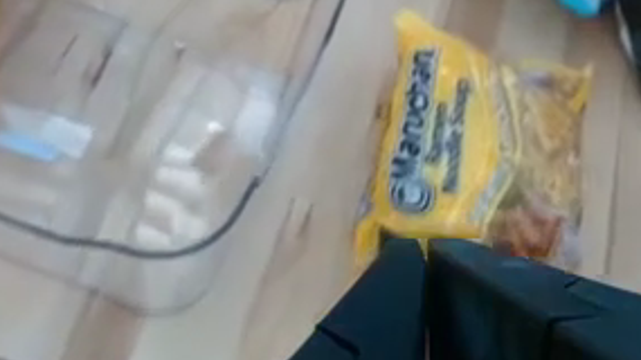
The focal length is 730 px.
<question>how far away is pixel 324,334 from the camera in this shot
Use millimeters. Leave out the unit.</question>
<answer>74</answer>
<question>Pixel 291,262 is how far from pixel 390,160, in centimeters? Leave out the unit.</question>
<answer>7.3</answer>
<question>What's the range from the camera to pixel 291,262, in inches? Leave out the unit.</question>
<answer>14.7</answer>
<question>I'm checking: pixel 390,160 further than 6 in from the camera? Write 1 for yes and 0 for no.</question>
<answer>1</answer>
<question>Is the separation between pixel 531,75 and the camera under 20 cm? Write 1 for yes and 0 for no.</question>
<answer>0</answer>
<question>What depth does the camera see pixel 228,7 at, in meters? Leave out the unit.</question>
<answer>0.440</answer>
